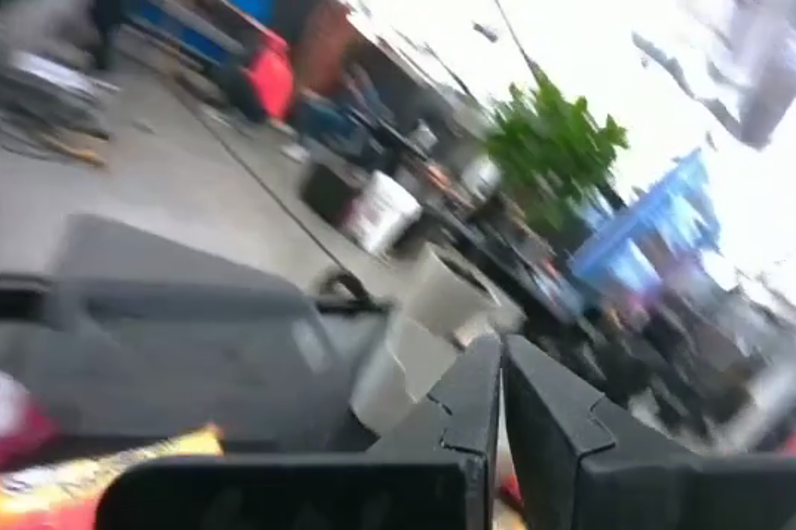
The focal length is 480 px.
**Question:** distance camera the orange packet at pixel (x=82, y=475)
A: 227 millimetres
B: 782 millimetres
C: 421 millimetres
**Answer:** A

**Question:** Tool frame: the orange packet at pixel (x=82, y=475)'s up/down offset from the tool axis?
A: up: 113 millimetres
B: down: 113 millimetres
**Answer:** B

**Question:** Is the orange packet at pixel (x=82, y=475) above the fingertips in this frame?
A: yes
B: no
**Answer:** B

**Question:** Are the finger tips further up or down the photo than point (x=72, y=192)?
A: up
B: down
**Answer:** B

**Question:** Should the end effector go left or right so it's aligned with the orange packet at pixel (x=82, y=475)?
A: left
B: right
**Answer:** A

